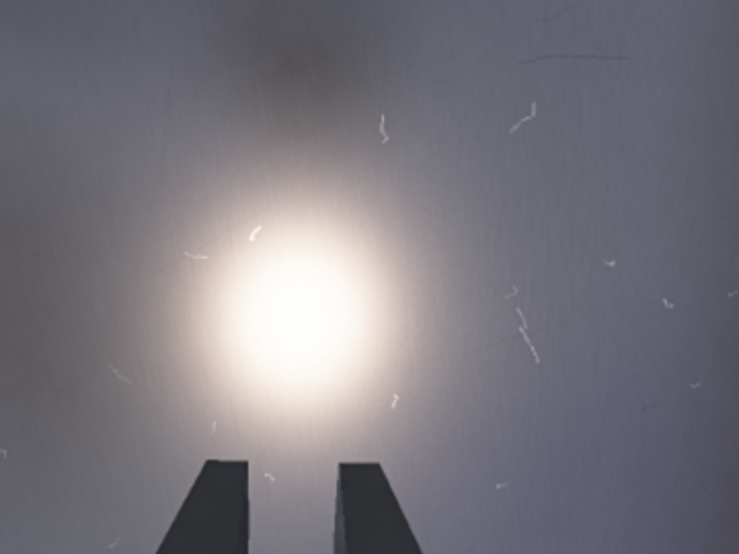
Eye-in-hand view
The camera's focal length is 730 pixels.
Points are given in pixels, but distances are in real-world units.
Euclidean distance pixel 631,550 to pixel 269,382 - 17.4 centimetres
depth of pixel 140,300 - 25.5 centimetres
sensor-to-pixel 269,382 distance - 27.1 centimetres
